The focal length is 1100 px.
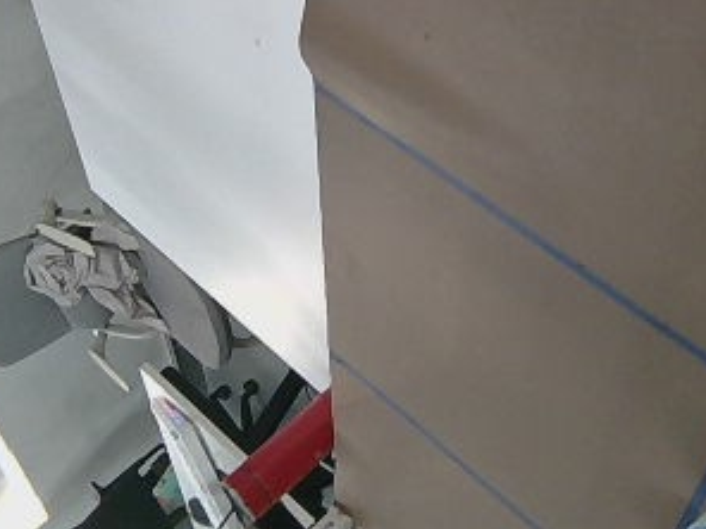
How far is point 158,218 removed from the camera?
1.679 m

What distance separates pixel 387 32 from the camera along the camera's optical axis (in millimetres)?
752

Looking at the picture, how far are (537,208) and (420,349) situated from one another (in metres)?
0.305

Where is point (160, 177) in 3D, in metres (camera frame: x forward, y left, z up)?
(1.565, 0.273, 0.124)

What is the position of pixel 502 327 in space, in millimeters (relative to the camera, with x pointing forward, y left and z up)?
(886, -119, -50)

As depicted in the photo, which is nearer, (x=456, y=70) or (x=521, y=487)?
(x=456, y=70)

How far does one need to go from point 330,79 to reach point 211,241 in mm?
754

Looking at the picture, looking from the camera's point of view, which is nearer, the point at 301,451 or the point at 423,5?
the point at 423,5

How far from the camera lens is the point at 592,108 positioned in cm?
64.7

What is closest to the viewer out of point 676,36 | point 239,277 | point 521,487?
point 676,36

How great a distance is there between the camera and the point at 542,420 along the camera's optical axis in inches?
36.78

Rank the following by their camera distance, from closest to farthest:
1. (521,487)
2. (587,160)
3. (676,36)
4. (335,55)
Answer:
1. (676,36)
2. (587,160)
3. (335,55)
4. (521,487)

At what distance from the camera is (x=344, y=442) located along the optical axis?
1333 millimetres

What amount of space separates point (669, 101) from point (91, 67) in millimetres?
1064

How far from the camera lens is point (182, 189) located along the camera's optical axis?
152.7 cm

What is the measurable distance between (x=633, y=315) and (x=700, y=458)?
0.128m

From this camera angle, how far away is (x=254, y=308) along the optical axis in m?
1.605

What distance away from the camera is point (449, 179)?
2.664 ft

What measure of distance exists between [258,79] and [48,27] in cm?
50.4

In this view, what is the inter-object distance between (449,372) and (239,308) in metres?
0.690

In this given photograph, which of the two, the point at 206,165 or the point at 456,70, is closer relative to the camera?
the point at 456,70

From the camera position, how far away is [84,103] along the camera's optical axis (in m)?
1.614

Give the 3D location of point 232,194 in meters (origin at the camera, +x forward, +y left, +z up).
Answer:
(1.411, 0.155, 0.091)
